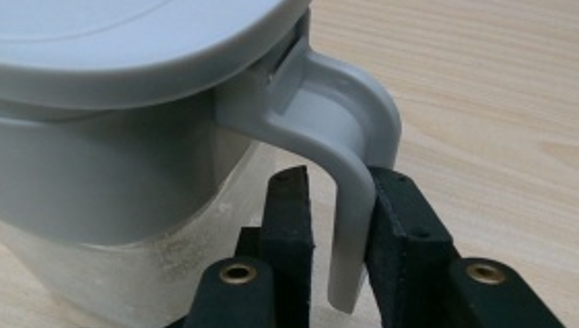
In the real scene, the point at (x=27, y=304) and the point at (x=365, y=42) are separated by 201 mm, point to point.
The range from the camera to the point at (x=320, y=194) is 185 mm.
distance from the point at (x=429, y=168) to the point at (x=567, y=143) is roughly 73 mm
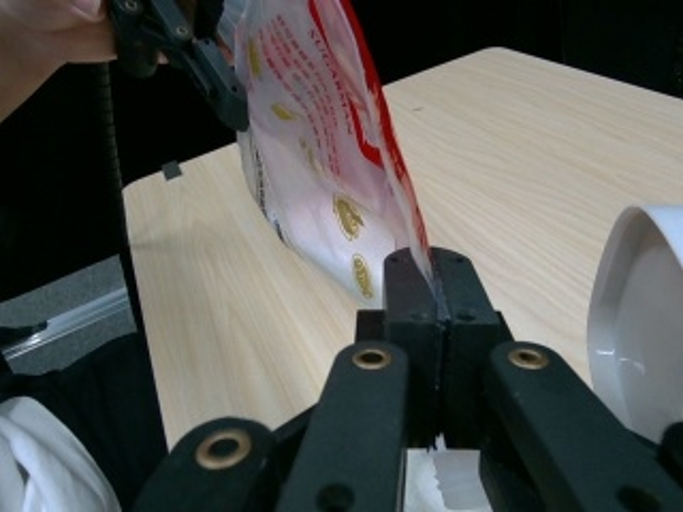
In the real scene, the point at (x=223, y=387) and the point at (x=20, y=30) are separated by 261 mm, point to point.
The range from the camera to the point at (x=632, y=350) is 142 mm.
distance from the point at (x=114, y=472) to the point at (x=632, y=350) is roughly 402 mm
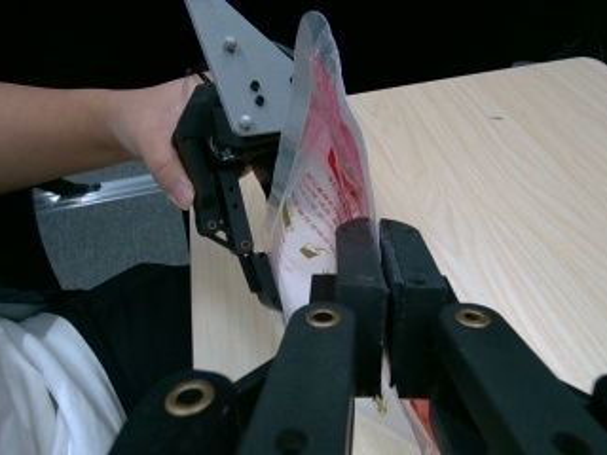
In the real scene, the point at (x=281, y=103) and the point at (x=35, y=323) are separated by 349 mm, point to point.
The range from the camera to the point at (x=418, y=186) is 426 mm.
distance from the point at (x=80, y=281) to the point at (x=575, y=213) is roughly 1185 mm
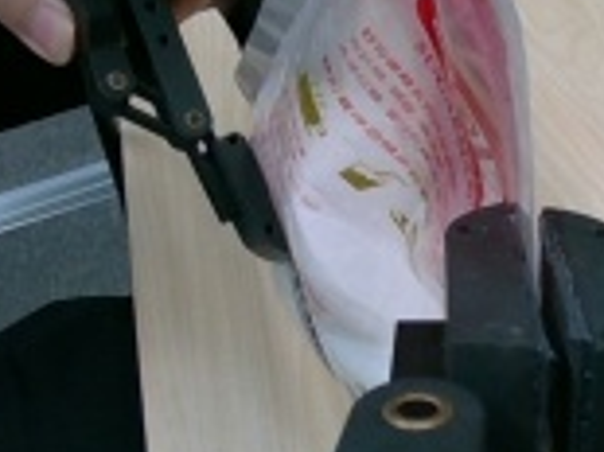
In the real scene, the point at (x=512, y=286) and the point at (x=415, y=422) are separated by 23 mm, point to point.
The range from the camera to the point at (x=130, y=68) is 246 mm.
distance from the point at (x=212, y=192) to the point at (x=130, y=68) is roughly 41 mm
